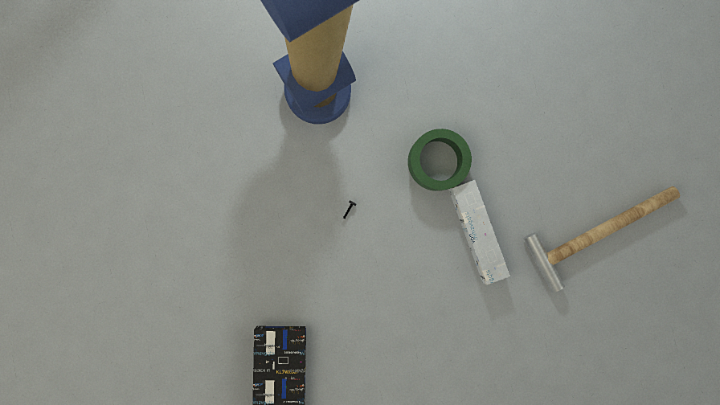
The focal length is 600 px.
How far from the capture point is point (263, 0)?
1.467 ft

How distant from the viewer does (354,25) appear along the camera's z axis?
43.40 inches

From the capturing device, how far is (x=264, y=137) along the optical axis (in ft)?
3.582

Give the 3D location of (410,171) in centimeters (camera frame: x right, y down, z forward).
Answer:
(9.2, -5.7, 108.9)

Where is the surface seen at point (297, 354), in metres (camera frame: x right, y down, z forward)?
(-0.109, 0.268, 1.047)

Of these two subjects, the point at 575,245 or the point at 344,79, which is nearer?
the point at 344,79

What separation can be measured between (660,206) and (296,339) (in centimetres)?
69.9

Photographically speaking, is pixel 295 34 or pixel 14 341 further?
pixel 14 341

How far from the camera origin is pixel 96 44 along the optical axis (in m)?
1.088

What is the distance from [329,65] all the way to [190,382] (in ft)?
2.175

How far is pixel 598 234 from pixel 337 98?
0.530 m

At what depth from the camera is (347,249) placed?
3.576ft

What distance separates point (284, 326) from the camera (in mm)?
1078

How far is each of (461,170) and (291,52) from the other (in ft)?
1.517

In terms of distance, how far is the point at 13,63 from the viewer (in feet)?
3.551

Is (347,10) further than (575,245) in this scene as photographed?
No

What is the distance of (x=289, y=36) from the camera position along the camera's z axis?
42.0 cm
